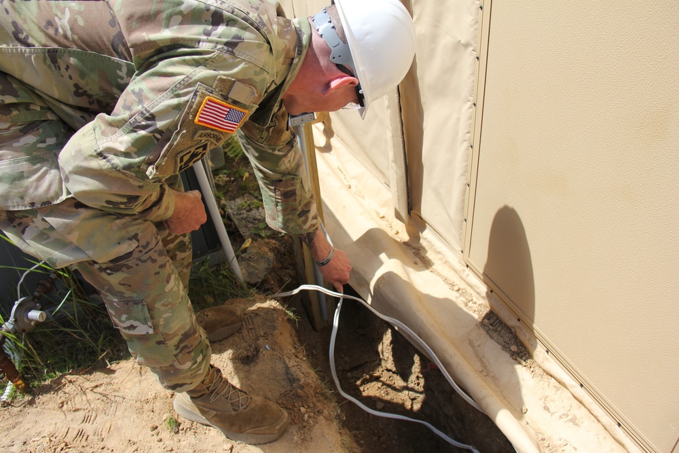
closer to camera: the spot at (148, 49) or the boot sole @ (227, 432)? the spot at (148, 49)
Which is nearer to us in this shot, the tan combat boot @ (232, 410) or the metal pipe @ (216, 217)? the tan combat boot
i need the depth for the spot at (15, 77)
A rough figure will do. 1.3m
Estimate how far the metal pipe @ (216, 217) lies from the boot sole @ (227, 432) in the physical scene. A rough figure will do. 0.6m
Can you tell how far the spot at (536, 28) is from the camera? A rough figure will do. 1.3m
